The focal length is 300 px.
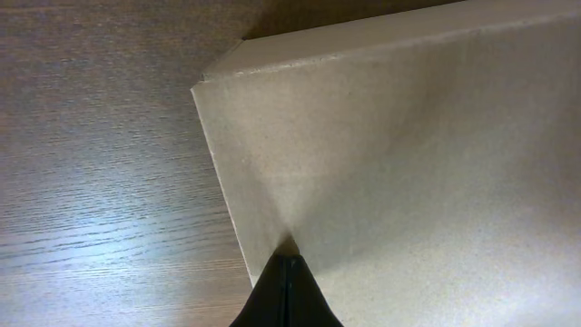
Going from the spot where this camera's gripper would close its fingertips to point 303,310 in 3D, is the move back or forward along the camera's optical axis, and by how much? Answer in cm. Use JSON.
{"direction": "back", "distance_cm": 3.5}

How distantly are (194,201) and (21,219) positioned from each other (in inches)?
4.89

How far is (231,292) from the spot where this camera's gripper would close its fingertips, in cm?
17.3

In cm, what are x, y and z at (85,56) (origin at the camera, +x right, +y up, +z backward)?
(-11.3, 5.9, -16.0)

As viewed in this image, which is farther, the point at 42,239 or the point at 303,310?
the point at 42,239

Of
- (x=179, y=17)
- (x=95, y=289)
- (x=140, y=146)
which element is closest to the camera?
(x=179, y=17)

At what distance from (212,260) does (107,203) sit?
85 millimetres

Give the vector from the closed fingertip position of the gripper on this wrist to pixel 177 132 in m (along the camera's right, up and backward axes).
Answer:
(-0.069, 0.053, -0.085)

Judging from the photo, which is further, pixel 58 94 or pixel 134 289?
pixel 134 289

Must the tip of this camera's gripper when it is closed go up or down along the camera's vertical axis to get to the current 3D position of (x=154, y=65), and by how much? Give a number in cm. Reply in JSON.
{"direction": "up", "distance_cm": 8.8}

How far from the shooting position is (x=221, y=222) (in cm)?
21.2

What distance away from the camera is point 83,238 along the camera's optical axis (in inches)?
8.45

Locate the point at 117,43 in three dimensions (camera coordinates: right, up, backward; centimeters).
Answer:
(-9.4, 6.5, -15.7)

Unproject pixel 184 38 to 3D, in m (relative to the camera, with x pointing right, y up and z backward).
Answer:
(-0.057, 0.067, -0.157)

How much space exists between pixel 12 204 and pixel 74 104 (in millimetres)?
95

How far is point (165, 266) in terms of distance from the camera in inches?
9.02

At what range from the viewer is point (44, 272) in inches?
8.97

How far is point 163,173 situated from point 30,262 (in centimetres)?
13.9

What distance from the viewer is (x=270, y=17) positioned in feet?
0.51

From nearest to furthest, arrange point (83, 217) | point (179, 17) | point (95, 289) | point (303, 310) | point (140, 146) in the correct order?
point (303, 310) → point (179, 17) → point (140, 146) → point (83, 217) → point (95, 289)

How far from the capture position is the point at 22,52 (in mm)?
158

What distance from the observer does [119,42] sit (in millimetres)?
157

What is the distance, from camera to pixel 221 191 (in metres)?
0.20

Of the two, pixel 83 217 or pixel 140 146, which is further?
pixel 83 217

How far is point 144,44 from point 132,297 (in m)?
0.20

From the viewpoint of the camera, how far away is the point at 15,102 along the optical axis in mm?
170

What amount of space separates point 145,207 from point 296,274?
0.16 m
